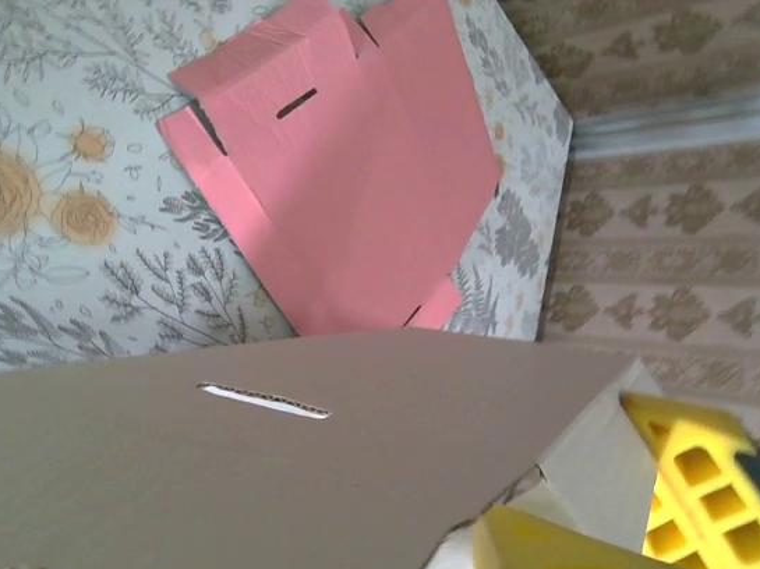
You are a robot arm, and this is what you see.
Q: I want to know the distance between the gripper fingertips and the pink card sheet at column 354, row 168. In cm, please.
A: 35 centimetres
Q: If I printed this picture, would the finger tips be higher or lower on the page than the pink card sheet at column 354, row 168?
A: lower
